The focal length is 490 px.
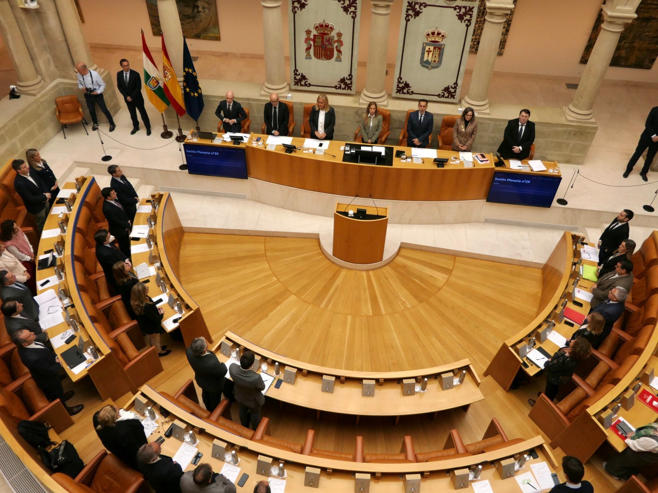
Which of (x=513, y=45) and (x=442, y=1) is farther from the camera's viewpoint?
(x=513, y=45)

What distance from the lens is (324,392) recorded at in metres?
5.27

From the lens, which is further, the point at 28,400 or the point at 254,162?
the point at 254,162

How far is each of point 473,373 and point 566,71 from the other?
935cm

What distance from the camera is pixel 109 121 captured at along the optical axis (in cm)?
1023

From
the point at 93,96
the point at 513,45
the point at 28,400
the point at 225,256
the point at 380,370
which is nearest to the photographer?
the point at 28,400

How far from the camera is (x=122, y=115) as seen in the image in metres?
10.8

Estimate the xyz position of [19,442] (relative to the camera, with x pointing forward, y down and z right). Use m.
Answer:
(4.38, 1.75, -2.76)

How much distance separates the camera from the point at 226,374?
17.8 ft

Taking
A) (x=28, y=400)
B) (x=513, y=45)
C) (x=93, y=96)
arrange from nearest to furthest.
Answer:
1. (x=28, y=400)
2. (x=93, y=96)
3. (x=513, y=45)

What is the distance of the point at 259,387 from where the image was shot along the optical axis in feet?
15.9

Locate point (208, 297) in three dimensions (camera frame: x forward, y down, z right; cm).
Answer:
(749, 78, -185)

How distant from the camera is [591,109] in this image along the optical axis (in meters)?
10.3

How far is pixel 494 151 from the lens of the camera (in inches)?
386

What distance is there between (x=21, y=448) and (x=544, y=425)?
5.25 m

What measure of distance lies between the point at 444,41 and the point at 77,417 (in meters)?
8.46

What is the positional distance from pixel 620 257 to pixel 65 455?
261 inches

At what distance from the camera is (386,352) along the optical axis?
669cm

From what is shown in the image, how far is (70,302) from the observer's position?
5.96 metres

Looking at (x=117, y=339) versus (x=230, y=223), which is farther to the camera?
(x=230, y=223)

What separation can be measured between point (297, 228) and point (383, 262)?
5.49 ft

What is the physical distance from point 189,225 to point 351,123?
151 inches

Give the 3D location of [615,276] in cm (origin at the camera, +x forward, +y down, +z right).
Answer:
(604, 37, 353)
